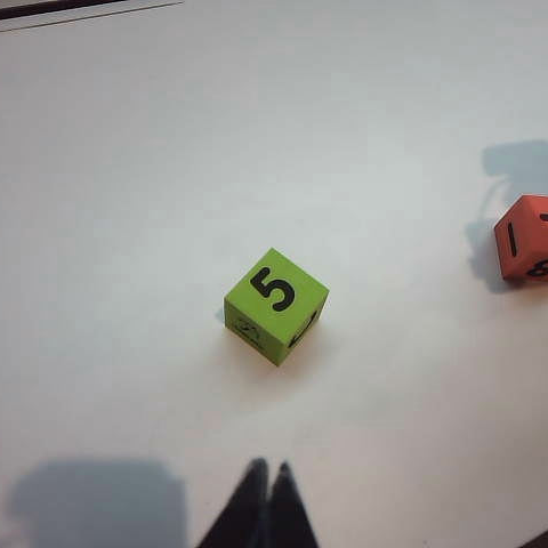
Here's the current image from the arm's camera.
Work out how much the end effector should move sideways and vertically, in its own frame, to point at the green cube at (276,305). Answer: 2.3 cm to the left; 10.2 cm down
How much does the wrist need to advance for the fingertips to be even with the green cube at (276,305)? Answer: approx. 22.2 cm
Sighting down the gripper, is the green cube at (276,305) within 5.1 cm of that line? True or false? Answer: false
